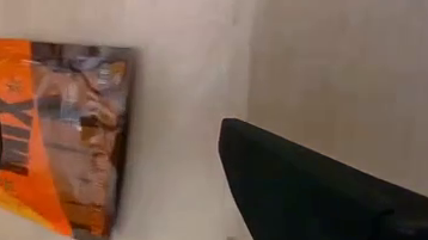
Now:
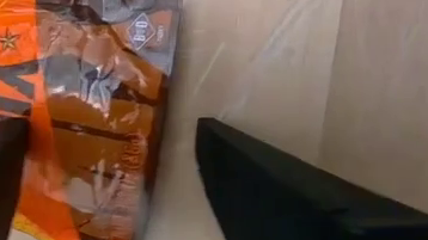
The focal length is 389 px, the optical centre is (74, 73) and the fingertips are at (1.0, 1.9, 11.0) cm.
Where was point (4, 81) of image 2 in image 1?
[11, 114]
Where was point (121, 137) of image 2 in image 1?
[91, 154]
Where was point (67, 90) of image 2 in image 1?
[54, 120]
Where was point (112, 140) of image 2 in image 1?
[86, 155]
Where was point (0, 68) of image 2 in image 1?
[8, 105]
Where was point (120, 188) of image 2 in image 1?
[94, 189]
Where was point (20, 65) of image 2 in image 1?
[22, 102]
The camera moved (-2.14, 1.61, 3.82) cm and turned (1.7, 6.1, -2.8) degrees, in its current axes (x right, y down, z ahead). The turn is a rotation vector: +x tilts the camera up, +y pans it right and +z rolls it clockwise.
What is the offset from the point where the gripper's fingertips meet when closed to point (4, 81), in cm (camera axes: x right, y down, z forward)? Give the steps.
Same point in image 1: (11, 114)
Lens distortion: small
With the camera's turn undone = (11, 114) rotated by (-1.7, -6.1, 2.8) degrees = (-35, 123)
Shift in y = 123 - 81 = 42 px
Pixels from centre = 123 - 73 = 50 px
Depth = (focal length × move down - pixels from centre × move ahead) / shift = (389 × 1.61 - 50 × 3.82) / 42 = (626.29 - 191) / 42 = 435.29 / 42 = 10.4 cm
Right of the camera = (x - centre x) × depth / focal length = (4 - 74) × 10.4 / 389 = -1.9 cm
Down from the camera = (y - centre y) × depth / focal length = (81 - 73) × 10.4 / 389 = 0.2 cm
From the fingertips = (right, down, depth) - fingertips = (-1.9, 0.2, 10.4) - (1.0, 1.9, 11.0) = (-2.9, -1.7, -0.6) cm
If I closed now, would that point be between the fingertips? maybe
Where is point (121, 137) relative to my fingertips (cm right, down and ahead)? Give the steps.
Same point in image 1: (91, 154)
Lens distortion: small
With the camera's turn undone = (91, 154) rotated by (-1.7, -6.1, 2.8) degrees = (45, 166)
Shift in x = 45 - 121 = -76 px
Pixels from centre = 45 - 74 = -29 px
Depth = (focal length × move right - pixels from centre × move ahead) / shift = (389 × (-2.14) - (-29) × 3.82) / (-76) = (-832.46 - (-110.78)) / (-76) = -721.68 / (-76) = 9.5 cm
Right of the camera = (x - centre x) × depth / focal length = (121 - 74) × 9.5 / 389 = 1.1 cm
Down from the camera = (y - centre y) × depth / focal length = (137 - 73) × 9.5 / 389 = 1.6 cm
From the fingertips = (right, down, depth) - fingertips = (1.1, 1.6, 9.5) - (1.0, 1.9, 11.0) = (0.1, -0.3, -1.5) cm
If I closed now, would that point be between the fingertips? yes
